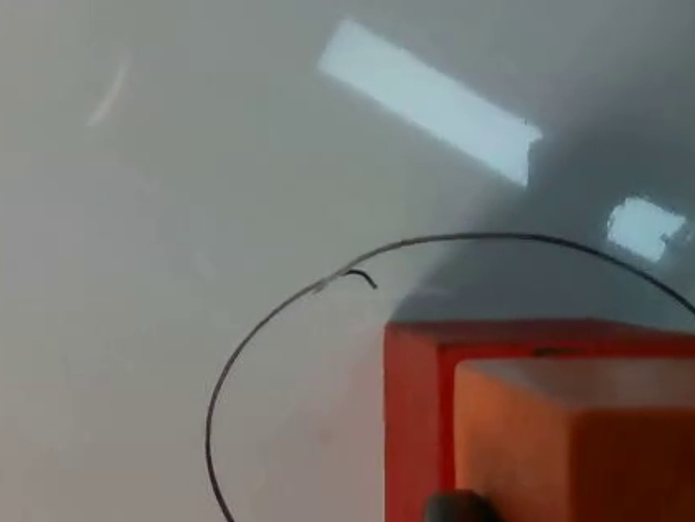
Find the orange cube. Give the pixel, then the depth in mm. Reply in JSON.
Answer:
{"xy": [652, 496], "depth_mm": 87}

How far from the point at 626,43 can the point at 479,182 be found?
46 mm

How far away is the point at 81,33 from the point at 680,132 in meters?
0.136

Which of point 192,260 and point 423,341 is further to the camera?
point 192,260

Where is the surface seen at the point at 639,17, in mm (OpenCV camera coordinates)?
(66, -55, 234)

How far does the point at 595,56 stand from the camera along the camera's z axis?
233 mm

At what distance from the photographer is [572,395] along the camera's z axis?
0.313 feet

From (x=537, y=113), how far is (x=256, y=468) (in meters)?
0.102

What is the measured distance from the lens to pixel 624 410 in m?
0.087

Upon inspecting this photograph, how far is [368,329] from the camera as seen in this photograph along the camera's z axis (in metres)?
0.226

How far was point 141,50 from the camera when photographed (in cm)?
22.1

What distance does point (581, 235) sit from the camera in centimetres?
23.2

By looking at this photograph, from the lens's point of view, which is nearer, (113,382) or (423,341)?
(423,341)

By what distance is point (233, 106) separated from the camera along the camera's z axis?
223 millimetres

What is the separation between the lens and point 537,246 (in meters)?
0.231

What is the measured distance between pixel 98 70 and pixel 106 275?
0.044 metres

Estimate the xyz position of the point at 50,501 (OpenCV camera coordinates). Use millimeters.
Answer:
(-65, 52, 219)
